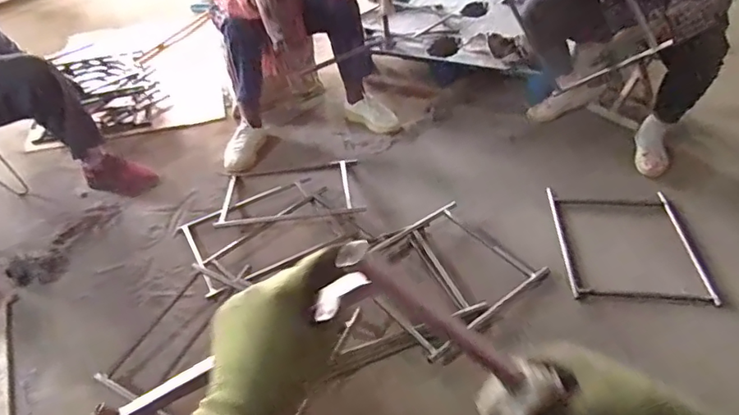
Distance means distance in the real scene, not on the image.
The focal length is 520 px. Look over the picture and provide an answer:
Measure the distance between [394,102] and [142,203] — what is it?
3.844 feet

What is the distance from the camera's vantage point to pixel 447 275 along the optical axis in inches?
54.91

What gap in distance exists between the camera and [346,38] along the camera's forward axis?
187.7 cm

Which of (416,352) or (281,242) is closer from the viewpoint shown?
(416,352)

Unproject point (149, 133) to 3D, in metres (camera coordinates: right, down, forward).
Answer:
(-0.861, -0.291, 2.058)

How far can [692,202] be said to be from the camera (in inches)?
60.84

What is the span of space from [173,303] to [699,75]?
61.49 inches

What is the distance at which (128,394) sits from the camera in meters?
1.164

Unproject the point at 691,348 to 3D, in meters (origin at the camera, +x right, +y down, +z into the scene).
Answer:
(0.760, 0.334, 1.238)

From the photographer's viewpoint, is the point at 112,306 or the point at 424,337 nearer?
the point at 424,337

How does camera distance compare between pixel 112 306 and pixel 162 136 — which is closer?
pixel 112 306

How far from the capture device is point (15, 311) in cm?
136.6

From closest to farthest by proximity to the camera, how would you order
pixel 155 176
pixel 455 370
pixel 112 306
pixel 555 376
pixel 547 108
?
pixel 555 376, pixel 455 370, pixel 112 306, pixel 155 176, pixel 547 108

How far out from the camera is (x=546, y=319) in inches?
51.17

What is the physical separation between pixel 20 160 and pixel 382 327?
137.5 cm

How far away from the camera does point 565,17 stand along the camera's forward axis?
184.6cm

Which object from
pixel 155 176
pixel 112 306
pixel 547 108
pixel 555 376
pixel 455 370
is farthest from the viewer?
pixel 547 108

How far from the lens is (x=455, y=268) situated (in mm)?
1411

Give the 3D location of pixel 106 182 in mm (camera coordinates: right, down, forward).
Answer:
(-870, -83, 1736)

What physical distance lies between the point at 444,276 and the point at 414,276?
0.264 ft

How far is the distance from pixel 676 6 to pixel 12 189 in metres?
2.147

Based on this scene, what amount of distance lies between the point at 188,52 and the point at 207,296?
3.970 ft

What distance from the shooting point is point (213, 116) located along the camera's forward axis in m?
2.268
